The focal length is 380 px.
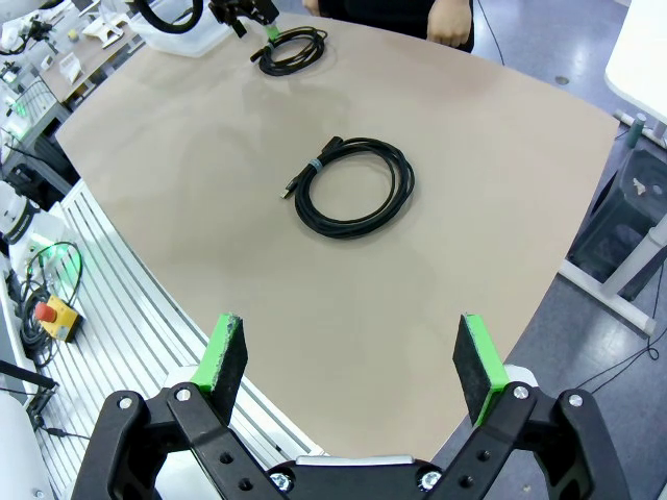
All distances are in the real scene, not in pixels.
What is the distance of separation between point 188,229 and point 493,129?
0.456 m

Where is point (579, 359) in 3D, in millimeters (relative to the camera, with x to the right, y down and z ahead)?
(827, 348, 1055)

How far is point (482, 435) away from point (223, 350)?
0.078 m

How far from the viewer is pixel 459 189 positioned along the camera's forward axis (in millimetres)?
443

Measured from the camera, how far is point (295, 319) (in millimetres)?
420

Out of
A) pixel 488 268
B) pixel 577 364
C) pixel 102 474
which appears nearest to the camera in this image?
pixel 102 474

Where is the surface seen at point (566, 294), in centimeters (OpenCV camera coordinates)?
(82.2, 13.3, 116.4)

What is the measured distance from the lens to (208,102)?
2.156ft

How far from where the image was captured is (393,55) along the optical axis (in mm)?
585

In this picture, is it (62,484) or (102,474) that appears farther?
(62,484)

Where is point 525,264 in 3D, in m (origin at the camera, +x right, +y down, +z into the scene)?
(0.211, 0.008, 0.383)

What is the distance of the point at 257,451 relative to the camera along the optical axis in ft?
1.652

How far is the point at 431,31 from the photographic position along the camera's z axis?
0.689 metres

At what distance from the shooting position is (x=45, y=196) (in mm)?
1967

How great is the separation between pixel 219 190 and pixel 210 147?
10.4cm

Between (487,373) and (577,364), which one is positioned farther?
(577,364)

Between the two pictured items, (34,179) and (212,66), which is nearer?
(212,66)

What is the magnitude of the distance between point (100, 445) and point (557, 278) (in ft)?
4.638

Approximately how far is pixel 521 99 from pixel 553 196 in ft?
0.583

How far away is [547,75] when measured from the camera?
5.267ft

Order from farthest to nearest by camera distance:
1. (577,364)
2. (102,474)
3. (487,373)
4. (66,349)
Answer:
(577,364)
(66,349)
(487,373)
(102,474)

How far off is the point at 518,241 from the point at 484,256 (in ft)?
0.153

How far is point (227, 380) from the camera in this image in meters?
0.111
